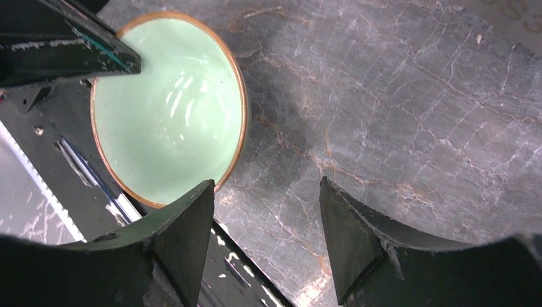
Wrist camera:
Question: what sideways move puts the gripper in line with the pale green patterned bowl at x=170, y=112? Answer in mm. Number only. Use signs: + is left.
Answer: 75

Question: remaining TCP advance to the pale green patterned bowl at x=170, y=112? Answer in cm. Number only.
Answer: 7.9

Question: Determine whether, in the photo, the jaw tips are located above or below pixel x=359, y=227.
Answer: above

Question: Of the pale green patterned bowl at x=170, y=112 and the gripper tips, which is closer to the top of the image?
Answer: the pale green patterned bowl at x=170, y=112

